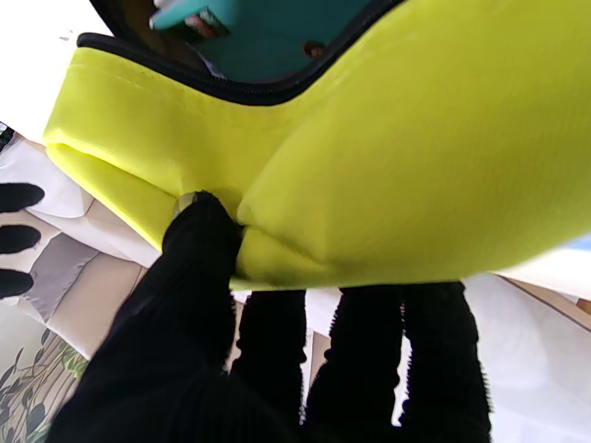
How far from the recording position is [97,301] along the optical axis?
2.256 feet

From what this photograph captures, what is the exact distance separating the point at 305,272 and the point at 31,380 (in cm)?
80.5

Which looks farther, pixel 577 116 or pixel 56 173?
pixel 56 173

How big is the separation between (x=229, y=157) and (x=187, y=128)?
0.017 metres

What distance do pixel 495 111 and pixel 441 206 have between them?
0.076 feet

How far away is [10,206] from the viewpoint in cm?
19.8

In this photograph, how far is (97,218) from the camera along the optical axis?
0.781 meters

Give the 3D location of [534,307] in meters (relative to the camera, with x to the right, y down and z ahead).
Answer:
(0.337, 0.123, 0.501)

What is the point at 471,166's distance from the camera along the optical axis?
0.081m

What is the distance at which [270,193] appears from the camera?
96 mm

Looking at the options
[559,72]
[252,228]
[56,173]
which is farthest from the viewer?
[56,173]

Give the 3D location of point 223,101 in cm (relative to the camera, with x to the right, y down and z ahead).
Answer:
(-2.3, -3.8, 10.6)

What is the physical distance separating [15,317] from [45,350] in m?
0.149

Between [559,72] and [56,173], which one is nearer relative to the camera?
[559,72]

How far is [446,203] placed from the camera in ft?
0.277

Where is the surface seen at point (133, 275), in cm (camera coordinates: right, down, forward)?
(-35.0, 11.6, 69.7)

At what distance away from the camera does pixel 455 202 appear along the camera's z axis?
0.275ft

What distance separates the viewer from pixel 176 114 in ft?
0.360

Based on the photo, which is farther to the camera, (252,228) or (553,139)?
(252,228)

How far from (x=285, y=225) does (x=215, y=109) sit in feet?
0.149

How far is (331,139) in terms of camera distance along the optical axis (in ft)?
0.287

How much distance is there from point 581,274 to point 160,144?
449 mm

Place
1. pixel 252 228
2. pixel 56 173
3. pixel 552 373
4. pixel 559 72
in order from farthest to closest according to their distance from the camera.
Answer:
pixel 56 173, pixel 552 373, pixel 252 228, pixel 559 72
